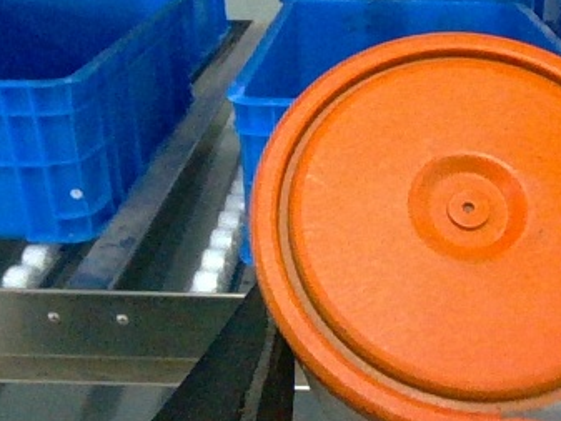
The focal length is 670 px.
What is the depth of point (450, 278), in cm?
6.6
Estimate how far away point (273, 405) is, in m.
0.069
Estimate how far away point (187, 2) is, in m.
0.950
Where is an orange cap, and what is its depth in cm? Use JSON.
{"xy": [458, 248], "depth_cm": 6.6}
